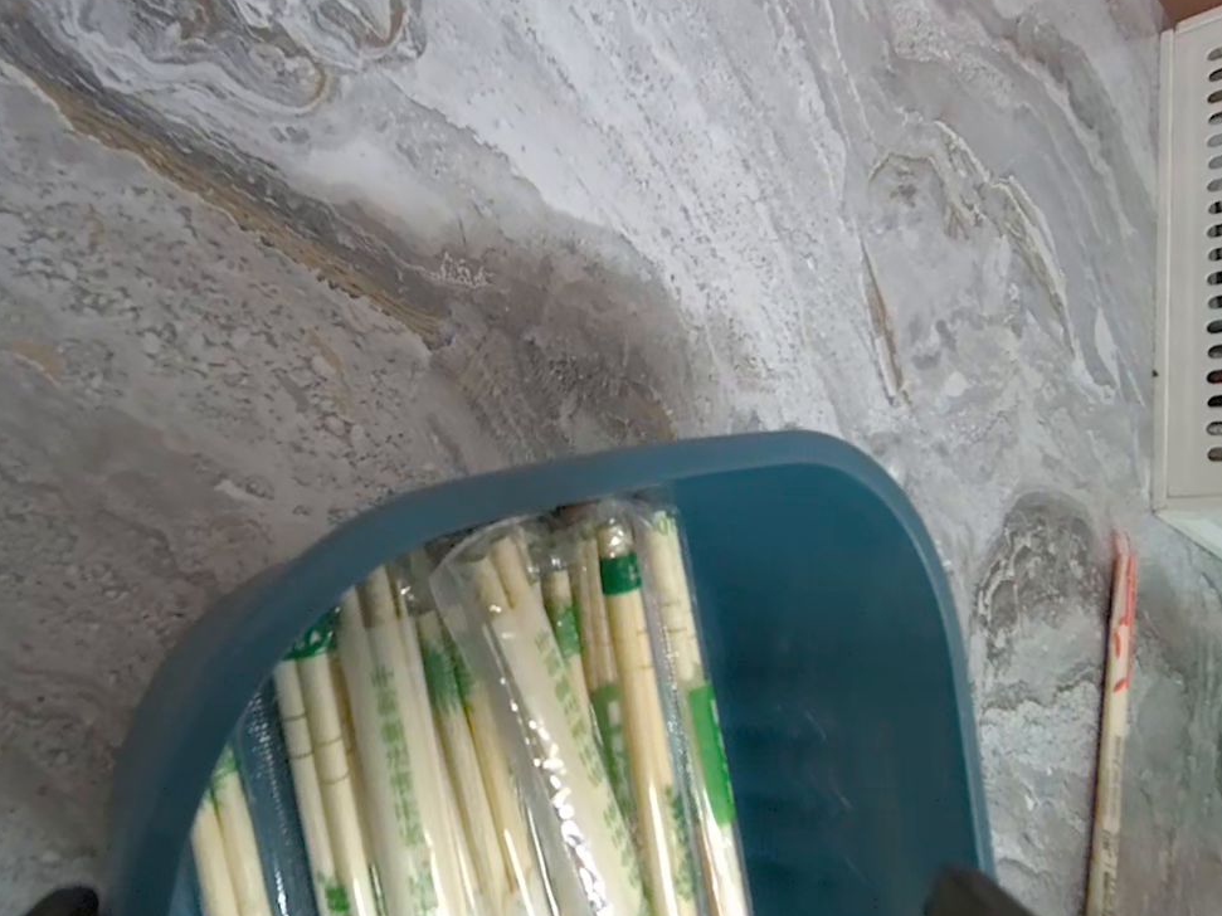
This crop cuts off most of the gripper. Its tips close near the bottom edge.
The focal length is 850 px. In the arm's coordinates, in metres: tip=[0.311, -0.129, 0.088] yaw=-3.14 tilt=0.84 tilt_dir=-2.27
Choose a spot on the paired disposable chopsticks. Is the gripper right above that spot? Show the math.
Paired disposable chopsticks: pixel (476, 839)
Where the gripper would land: (323, 804)
Gap right in the image ≈ 0.025 m
Gap up in the image ≈ -0.008 m
Image right, in the arm's axes = (cos(yaw), sin(yaw)) = (cos(-3.14), sin(-3.14)) = (-1.000, -0.002)
Image up, in the arm's axes = (-sin(yaw), cos(yaw)) = (0.002, -1.000)
Move = gap right × image right + gap up × image up = 0.025 × (-1.000, -0.002) + (-0.008) × (0.002, -1.000) = (-0.025, 0.008) m
Goal = tip + move = (0.311, -0.129) + (-0.025, 0.008) = (0.286, -0.121) m
Length of the move = √((-0.025)² + 0.008²) = 0.026 m
Lined up (within 0.02 m)? 0.026 ≥ 0.02, so no
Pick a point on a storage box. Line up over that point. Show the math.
Storage box: pixel (835, 657)
Where the gripper would land: (323, 804)
Gap right in the image ≈ 0.113 m
Gap up in the image ≈ 0.017 m
Image right, in the arm's axes = (cos(yaw), sin(yaw)) = (cos(-3.14), sin(-3.14)) = (-1.000, -0.002)
Image up, in the arm's axes = (-sin(yaw), cos(yaw)) = (0.002, -1.000)
Move = gap right × image right + gap up × image up = 0.113 × (-1.000, -0.002) + 0.017 × (0.002, -1.000) = (-0.113, -0.017) m
Goal = tip + move = (0.311, -0.129) + (-0.113, -0.017) = (0.198, -0.146) m
Length of the move = √((-0.113)² + (-0.017)²) = 0.114 m
Lined up before the move (within 0.02 m)? 0.114 ≥ 0.02, so no
